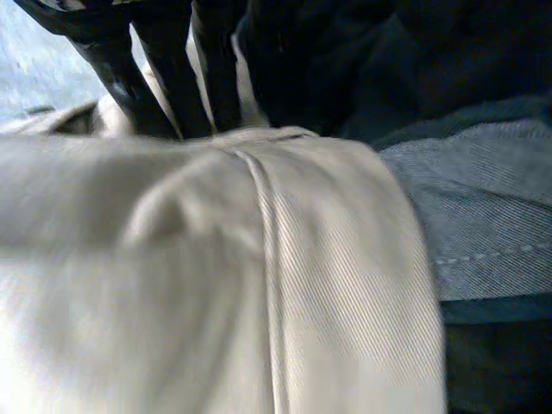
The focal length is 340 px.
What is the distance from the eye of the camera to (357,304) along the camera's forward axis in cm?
6.7

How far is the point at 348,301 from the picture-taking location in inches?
2.65
